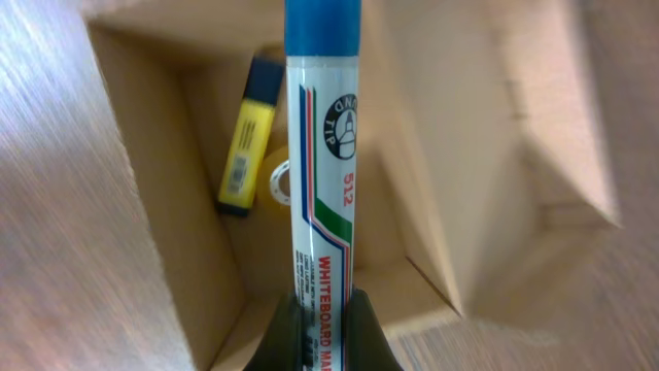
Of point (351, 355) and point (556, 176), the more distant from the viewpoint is point (556, 176).
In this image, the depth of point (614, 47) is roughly 252 millimetres.
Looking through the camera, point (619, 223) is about 260 millimetres away.
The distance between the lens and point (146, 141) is 184 millimetres.
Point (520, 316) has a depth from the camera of 265 millimetres.
